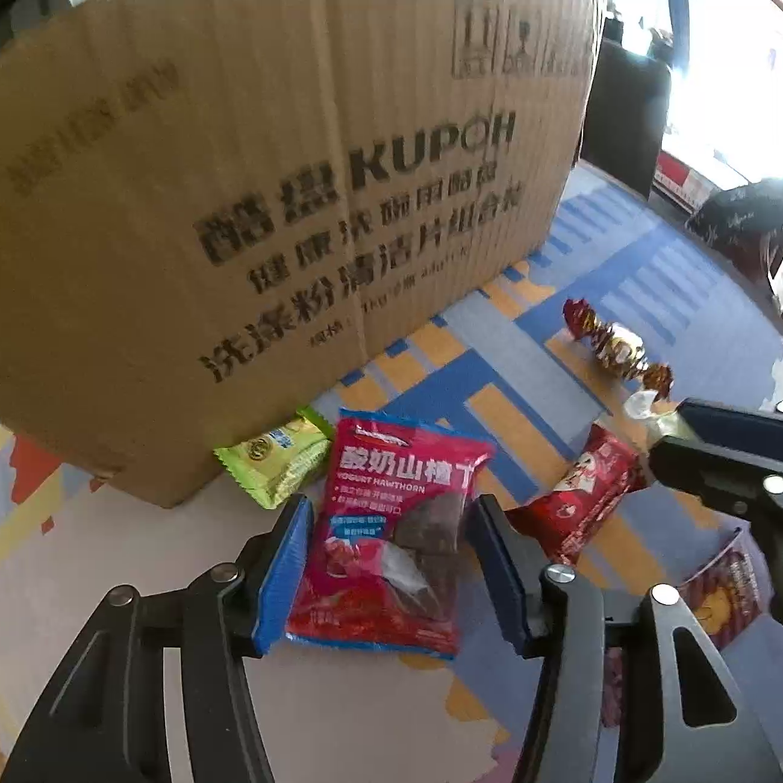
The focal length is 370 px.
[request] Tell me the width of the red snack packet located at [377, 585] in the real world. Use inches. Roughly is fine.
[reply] 2 inches
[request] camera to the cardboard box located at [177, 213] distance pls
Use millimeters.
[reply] 54 millimeters
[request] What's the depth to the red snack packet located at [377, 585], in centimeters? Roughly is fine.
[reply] 10 centimeters
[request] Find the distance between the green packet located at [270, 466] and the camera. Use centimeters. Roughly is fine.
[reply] 12 centimeters
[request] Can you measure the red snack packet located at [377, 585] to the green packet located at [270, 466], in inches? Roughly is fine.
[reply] 2 inches
